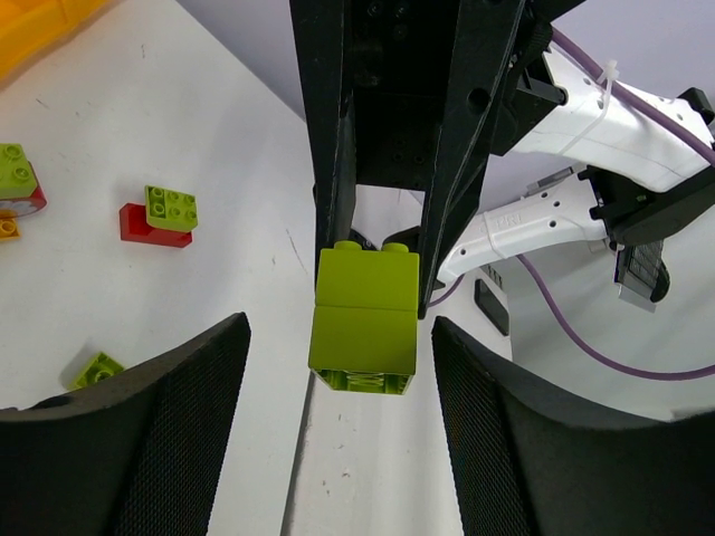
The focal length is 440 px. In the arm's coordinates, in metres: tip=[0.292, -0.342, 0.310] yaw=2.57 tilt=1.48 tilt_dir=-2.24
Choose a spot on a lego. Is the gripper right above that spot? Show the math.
Lego: pixel (103, 367)
Spot straight below the gripper: (57, 435)
Error right in the image ≈ 0.011 m
Error up in the image ≈ 0.053 m
Image right, in the arm's axes = (cos(yaw), sin(yaw)) = (cos(2.57), sin(2.57)) = (-0.841, 0.541)
Image up, in the arm's axes = (-sin(yaw), cos(yaw)) = (-0.541, -0.841)
Move = error right × image right + error up × image up = 0.011 × (-0.841, 0.541) + 0.053 × (-0.541, -0.841) = (-0.038, -0.039) m
New position = tip + move = (0.292, -0.342) + (-0.038, -0.039) = (0.254, -0.381) m
Distance to move = √((-0.038)² + (-0.039)²) = 0.054 m
Lined up (within 0.02 m)? 0.054 ≥ 0.02, so no
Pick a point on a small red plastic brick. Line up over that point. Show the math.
Small red plastic brick: pixel (135, 229)
Spot straight below the gripper: (57, 435)
Error right in the image ≈ -0.002 m
Error up in the image ≈ 0.181 m
Image right, in the arm's axes = (cos(yaw), sin(yaw)) = (cos(2.57), sin(2.57)) = (-0.841, 0.541)
Image up, in the arm's axes = (-sin(yaw), cos(yaw)) = (-0.541, -0.841)
Move = error right × image right + error up × image up = -0.002 × (-0.841, 0.541) + 0.181 × (-0.541, -0.841) = (-0.096, -0.153) m
New position = tip + move = (0.292, -0.342) + (-0.096, -0.153) = (0.196, -0.495) m
Distance to move = √((-0.096)² + (-0.153)²) = 0.181 m
Already lined up (within 0.02 m)? 0.181 ≥ 0.02, so no
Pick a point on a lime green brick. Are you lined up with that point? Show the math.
Lime green brick: pixel (170, 209)
Spot straight below the gripper: (57, 435)
Error right in the image ≈ 0.009 m
Error up in the image ≈ 0.189 m
Image right, in the arm's axes = (cos(yaw), sin(yaw)) = (cos(2.57), sin(2.57)) = (-0.841, 0.541)
Image up, in the arm's axes = (-sin(yaw), cos(yaw)) = (-0.541, -0.841)
Move = error right × image right + error up × image up = 0.009 × (-0.841, 0.541) + 0.189 × (-0.541, -0.841) = (-0.110, -0.154) m
New position = tip + move = (0.292, -0.342) + (-0.110, -0.154) = (0.182, -0.496) m
Distance to move = √((-0.110)² + (-0.154)²) = 0.189 m
Lined up (within 0.02 m)? 0.189 ≥ 0.02, so no
